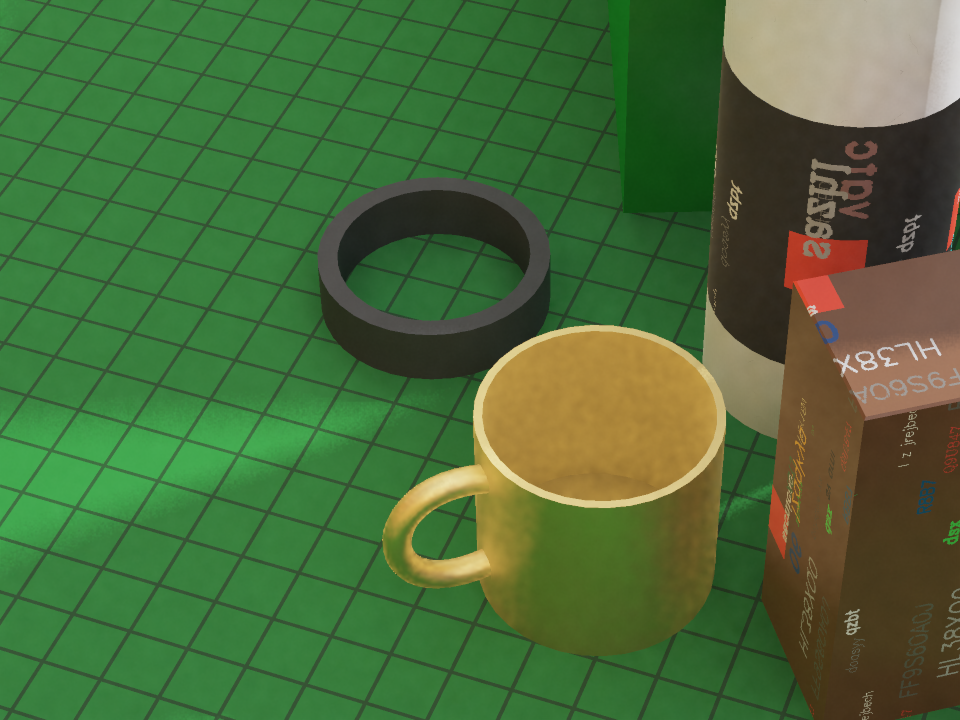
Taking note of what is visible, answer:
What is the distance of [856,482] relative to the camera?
728 mm

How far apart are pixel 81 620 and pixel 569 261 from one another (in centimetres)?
25.5

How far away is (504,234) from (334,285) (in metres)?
0.08

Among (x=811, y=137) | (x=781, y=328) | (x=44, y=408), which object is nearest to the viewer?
(x=811, y=137)

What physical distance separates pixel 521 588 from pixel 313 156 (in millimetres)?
275

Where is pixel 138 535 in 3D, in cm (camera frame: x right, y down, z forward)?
(-12.5, 6.4, 88.8)

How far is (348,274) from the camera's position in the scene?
984 mm

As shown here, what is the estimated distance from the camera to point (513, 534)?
2.682ft

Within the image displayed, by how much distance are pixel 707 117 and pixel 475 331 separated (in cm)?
13.4

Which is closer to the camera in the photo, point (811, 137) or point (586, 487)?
point (811, 137)

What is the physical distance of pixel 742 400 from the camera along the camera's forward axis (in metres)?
0.91

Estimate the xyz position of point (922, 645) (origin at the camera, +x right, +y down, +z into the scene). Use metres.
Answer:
(0.145, 0.093, 0.796)

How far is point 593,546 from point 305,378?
183 mm

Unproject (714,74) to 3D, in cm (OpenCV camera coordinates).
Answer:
(9.2, -11.2, 95.7)

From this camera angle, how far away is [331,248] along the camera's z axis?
960 mm

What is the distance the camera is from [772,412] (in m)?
0.91

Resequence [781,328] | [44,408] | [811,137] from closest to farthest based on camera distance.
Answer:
[811,137] → [781,328] → [44,408]

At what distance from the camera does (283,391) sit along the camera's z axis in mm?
938

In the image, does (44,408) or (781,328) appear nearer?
(781,328)

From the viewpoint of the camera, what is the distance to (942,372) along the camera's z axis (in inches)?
28.40

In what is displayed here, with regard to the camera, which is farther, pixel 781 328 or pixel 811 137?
pixel 781 328

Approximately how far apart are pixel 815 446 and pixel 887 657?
0.273 feet

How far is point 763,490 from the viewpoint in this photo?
2.946 ft
